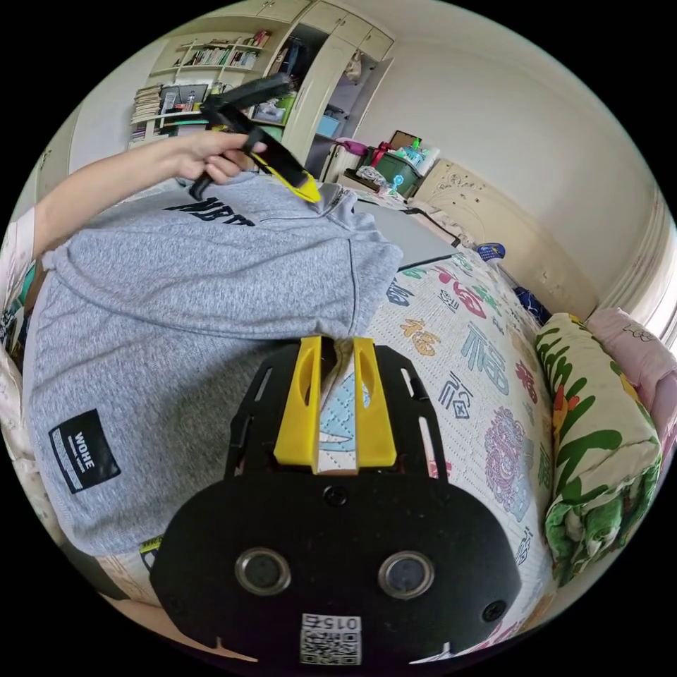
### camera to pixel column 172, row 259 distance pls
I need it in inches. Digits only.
8.9

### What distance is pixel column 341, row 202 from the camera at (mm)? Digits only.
461

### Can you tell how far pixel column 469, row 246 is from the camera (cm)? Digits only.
147.9

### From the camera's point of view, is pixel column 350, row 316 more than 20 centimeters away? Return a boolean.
true

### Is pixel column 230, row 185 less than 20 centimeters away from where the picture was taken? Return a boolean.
false

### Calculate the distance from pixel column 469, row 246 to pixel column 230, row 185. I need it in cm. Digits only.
188.8

